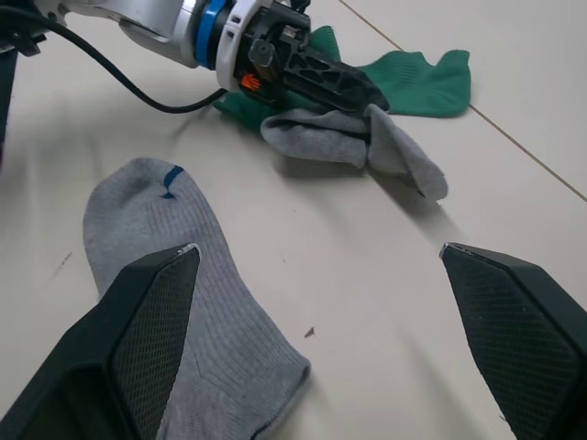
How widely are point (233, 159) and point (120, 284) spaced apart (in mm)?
211

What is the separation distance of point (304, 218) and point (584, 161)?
8.85 inches

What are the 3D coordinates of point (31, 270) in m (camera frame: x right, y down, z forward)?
(-0.157, 0.031, 0.212)

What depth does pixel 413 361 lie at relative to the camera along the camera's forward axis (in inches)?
6.80

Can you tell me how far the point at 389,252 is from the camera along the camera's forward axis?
0.702ft

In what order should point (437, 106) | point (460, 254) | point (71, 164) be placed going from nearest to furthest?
point (460, 254)
point (71, 164)
point (437, 106)

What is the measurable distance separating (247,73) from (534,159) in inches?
8.91

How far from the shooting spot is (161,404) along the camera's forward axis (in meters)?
0.074

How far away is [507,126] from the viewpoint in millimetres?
301

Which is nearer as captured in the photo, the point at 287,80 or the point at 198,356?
the point at 198,356

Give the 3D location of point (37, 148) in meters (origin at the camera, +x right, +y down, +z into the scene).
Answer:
(-0.205, -0.057, 0.284)

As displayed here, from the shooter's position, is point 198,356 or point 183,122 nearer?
point 198,356

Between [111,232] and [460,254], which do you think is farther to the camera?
[111,232]

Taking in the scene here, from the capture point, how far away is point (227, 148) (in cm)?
28.2

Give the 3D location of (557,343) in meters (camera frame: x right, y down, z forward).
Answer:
(0.045, 0.021, 0.060)

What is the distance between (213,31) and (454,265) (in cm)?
21.6

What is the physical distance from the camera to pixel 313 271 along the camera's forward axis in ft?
0.682

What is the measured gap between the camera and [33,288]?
205 mm

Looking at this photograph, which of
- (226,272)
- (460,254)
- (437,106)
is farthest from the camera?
(437,106)

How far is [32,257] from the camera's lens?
0.219m

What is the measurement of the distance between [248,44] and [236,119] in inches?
3.32

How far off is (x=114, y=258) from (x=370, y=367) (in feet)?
0.515

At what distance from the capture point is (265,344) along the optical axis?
0.175 metres
